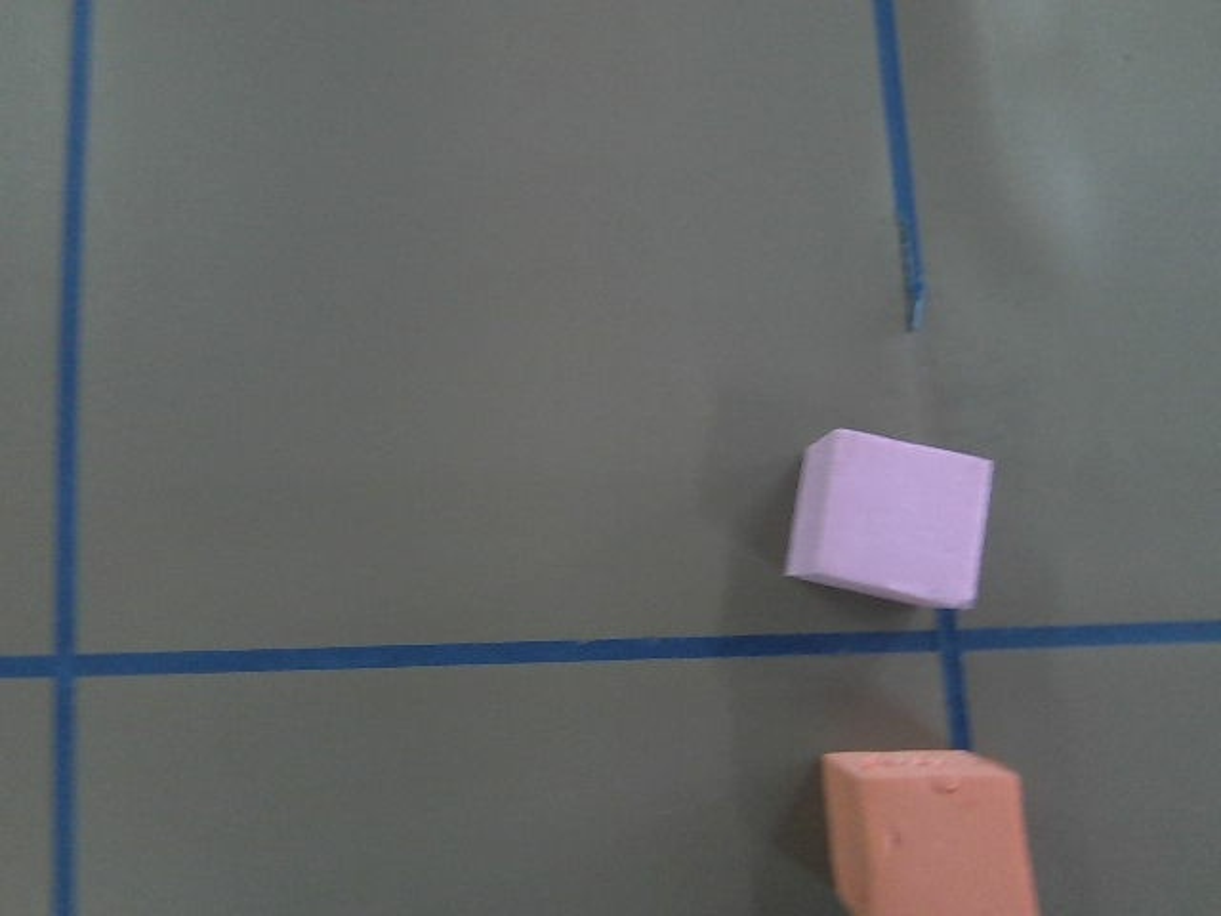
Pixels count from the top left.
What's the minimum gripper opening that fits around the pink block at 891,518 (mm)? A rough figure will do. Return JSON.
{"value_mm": 78}
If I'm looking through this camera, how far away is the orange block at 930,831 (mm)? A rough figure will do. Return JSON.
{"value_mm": 322}
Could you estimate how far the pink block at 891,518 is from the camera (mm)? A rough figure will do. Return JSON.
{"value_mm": 349}
